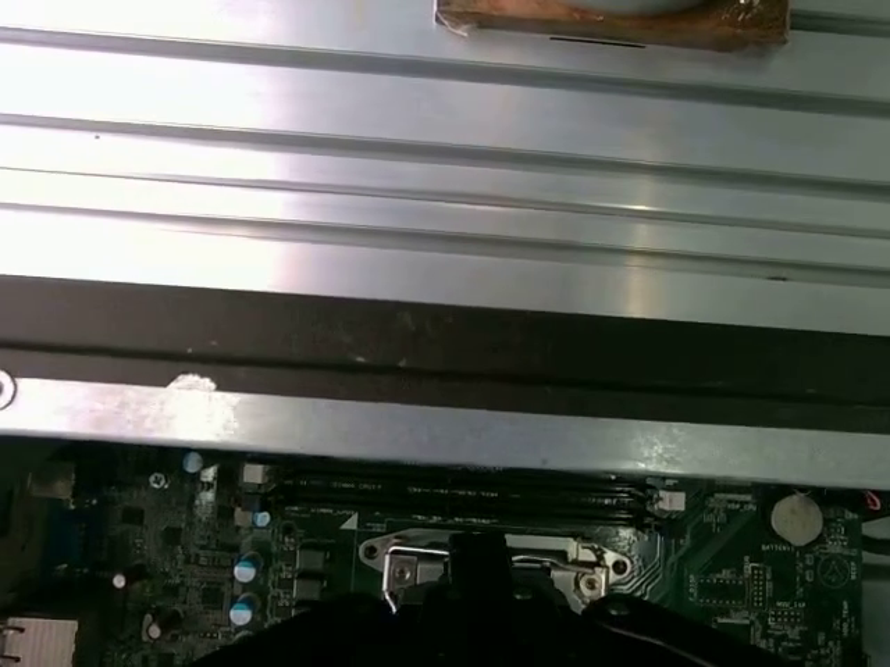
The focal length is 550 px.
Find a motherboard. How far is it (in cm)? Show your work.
Location: (189, 549)
Edge pixels: (42, 555), (860, 555)
Apparent span = 860 - 42 = 818 px
Actual span ≈ 30.4 cm
Depth = focal length · actual span / apparent span = 550 · 30.4 / 818 = 20.4 cm
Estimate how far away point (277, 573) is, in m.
0.204
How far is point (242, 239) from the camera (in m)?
0.241
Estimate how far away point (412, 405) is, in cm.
6.4
